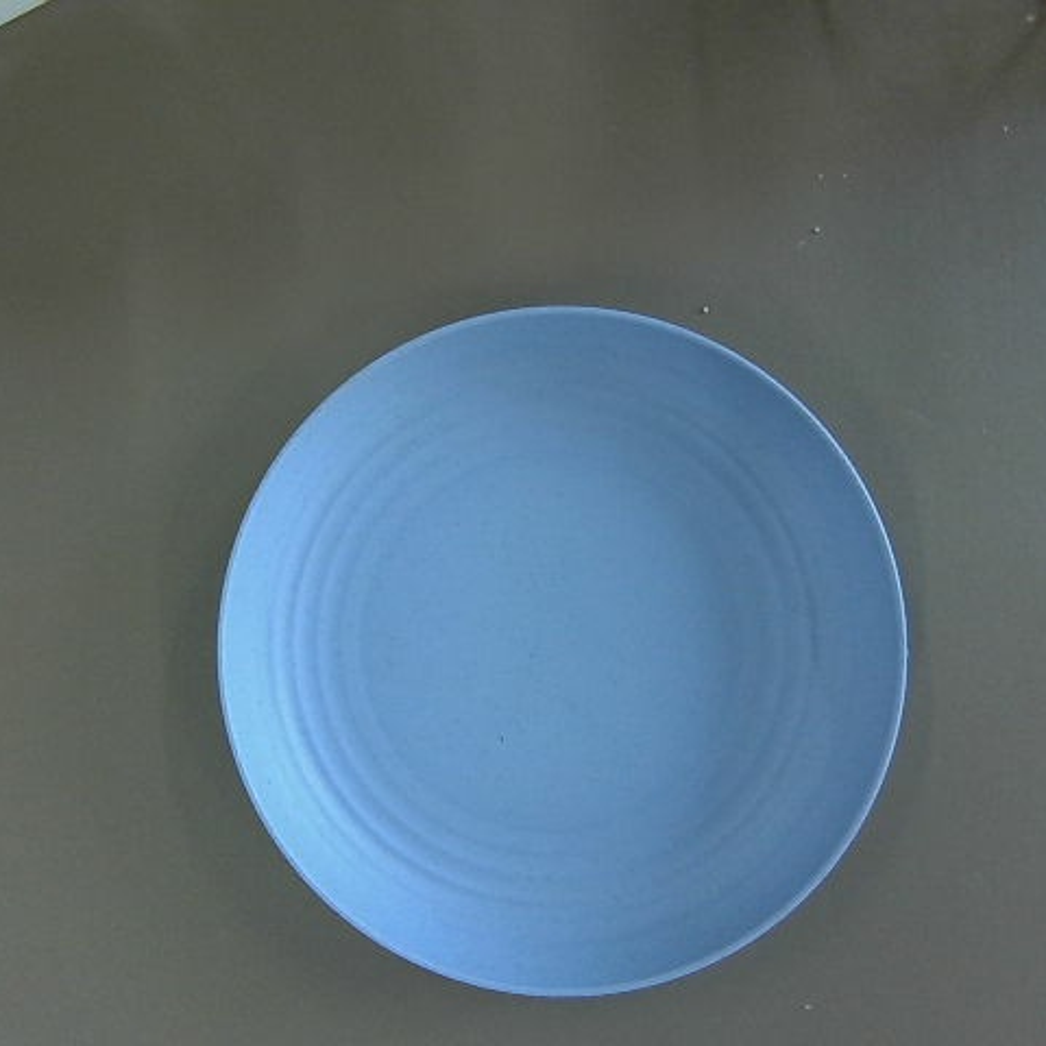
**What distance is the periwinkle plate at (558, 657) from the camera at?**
About 35.7 cm.

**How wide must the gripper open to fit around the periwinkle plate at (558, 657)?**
About 22.9 cm.

